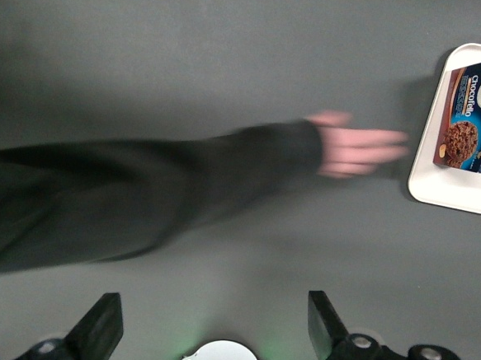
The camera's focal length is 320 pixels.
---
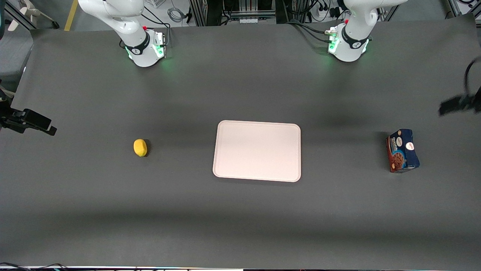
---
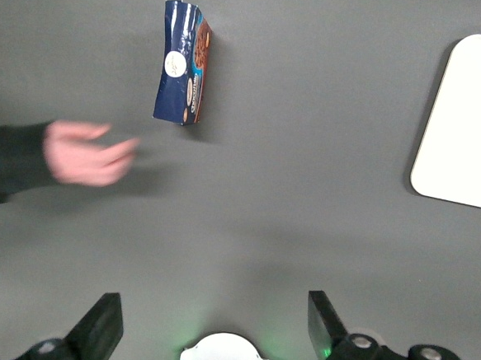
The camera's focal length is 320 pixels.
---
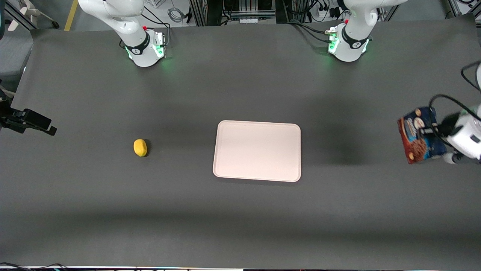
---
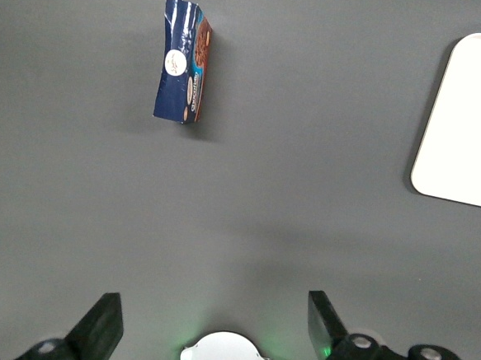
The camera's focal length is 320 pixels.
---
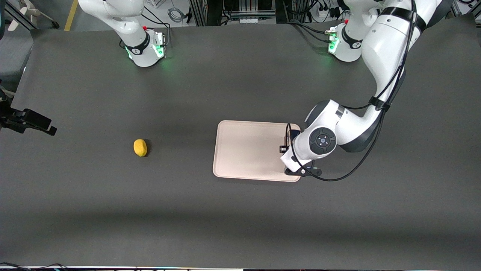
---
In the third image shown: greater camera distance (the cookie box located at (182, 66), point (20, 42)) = point (20, 42)
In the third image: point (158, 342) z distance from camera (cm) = 66.9
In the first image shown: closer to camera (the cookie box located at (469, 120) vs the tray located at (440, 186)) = cookie box
